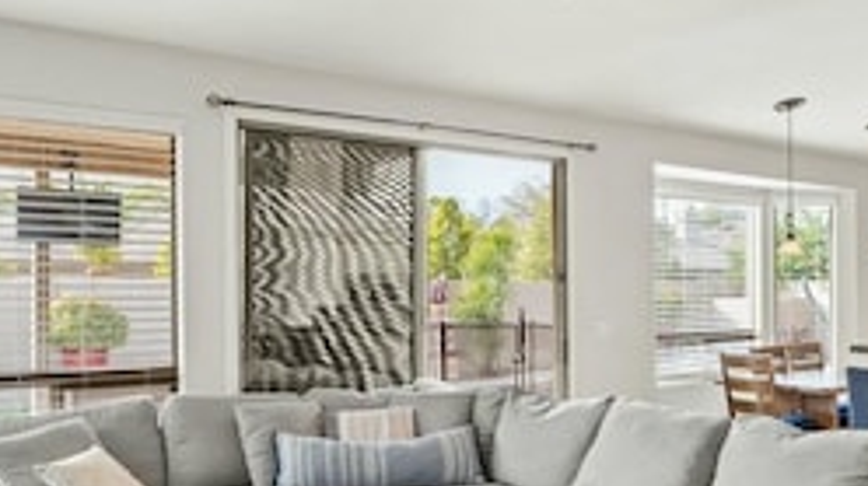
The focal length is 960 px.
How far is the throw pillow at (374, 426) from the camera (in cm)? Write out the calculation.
Endpoints: (333, 428), (415, 422)
Physical span ≈ 37.2 cm
Apparent span = sqrt((415 - 333)^2 + (428 - 422)^2) = 82 px
Distance from the camera = focal length * physical span / apparent span = 960 * 37.2 / 82 = 435.5 cm
